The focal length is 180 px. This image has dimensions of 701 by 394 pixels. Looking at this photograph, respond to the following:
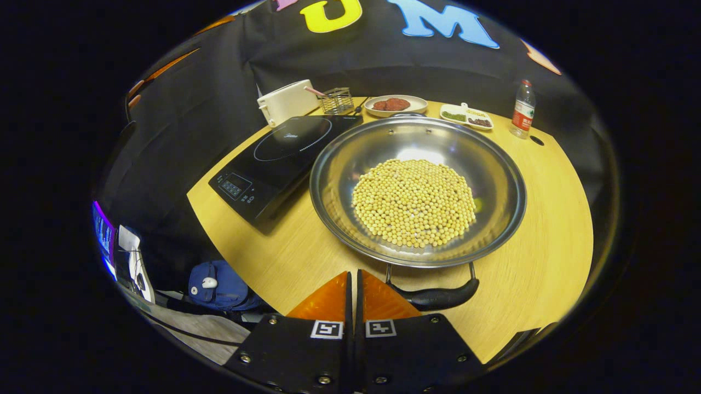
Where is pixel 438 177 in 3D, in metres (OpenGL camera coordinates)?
(0.134, 0.041, -0.245)

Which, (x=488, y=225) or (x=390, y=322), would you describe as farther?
(x=488, y=225)

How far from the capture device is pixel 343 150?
26.1 cm

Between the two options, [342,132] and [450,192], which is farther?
[342,132]

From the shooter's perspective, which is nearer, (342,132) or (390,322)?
(390,322)

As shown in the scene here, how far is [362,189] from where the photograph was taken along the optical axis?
0.259 metres

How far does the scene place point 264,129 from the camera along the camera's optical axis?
58.9 cm

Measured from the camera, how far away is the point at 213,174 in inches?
16.89

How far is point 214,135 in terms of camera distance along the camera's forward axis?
2.582 ft

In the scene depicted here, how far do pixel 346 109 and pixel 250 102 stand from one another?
70.4 centimetres

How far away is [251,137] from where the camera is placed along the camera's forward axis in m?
0.567

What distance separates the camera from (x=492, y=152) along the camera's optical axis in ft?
0.645

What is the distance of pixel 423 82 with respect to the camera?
46.1cm

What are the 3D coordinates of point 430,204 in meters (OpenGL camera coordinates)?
(0.105, -0.004, -0.220)

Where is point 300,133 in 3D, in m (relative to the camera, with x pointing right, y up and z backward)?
(-0.113, 0.171, -0.356)

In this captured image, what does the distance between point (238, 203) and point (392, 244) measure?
233mm

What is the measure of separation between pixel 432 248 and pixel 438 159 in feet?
0.576

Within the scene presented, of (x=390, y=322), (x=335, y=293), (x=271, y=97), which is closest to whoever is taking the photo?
(x=390, y=322)

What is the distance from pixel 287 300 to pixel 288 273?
41mm

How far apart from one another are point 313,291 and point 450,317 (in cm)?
16.1

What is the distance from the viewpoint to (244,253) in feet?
0.749

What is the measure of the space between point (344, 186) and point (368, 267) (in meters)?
0.132

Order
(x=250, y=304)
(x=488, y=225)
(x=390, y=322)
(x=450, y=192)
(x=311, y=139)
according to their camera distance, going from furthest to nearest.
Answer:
(x=250, y=304), (x=311, y=139), (x=450, y=192), (x=488, y=225), (x=390, y=322)
